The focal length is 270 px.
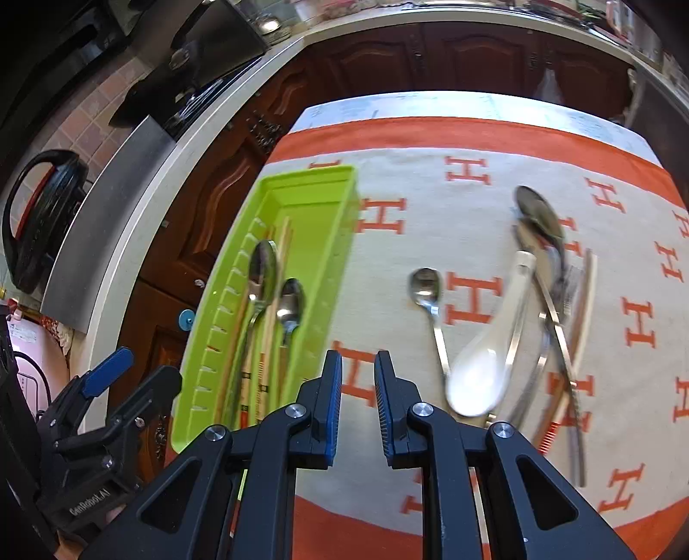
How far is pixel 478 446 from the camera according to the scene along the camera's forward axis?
0.065 metres

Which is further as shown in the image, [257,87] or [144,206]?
[257,87]

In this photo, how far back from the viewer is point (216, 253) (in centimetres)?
43.8

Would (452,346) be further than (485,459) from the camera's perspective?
Yes

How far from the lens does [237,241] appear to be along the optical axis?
0.245 m

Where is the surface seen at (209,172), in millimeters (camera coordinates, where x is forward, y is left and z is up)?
(386, 265, 223)

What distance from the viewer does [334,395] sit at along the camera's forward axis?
0.294ft

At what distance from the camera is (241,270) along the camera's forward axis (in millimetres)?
253

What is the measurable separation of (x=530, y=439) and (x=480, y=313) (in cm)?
10.7

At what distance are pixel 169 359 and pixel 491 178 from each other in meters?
0.520

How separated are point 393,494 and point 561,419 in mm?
138

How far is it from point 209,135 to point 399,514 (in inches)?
22.13

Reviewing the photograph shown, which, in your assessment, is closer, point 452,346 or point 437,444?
point 437,444

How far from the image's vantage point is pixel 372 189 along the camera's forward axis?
0.876ft

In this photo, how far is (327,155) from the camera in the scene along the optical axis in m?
0.315

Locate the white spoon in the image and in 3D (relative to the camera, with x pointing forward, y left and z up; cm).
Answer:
(477,369), at (16.5, -8.4, -5.2)

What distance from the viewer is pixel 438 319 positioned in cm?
19.7

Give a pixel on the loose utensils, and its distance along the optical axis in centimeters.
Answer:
(546, 293), 17.3 centimeters

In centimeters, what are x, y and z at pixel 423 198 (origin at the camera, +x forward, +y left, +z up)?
(24.4, -6.6, 9.6)
